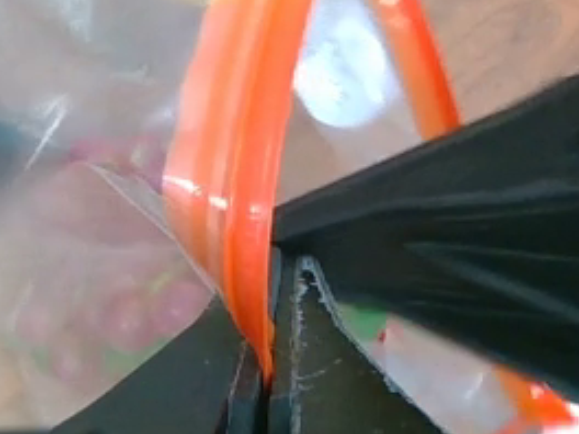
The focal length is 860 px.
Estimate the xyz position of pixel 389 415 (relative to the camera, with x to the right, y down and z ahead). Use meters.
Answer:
(0.009, 0.018, 0.081)

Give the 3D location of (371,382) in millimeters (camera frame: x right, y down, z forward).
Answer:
(9, 17, 90)

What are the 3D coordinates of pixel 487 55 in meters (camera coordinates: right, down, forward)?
(0.104, -0.084, 0.438)

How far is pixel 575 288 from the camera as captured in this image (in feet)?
0.439

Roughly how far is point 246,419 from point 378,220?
0.056m

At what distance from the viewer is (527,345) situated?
0.146 metres

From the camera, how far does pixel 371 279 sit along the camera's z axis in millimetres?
146

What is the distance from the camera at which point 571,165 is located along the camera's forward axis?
0.356ft

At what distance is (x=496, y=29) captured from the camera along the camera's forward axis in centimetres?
44.0

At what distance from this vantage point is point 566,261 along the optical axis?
0.131 m

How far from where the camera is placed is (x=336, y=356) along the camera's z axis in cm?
9.7

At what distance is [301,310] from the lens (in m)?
0.113

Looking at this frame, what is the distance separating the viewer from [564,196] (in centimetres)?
11.4

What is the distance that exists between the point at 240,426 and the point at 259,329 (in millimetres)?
26
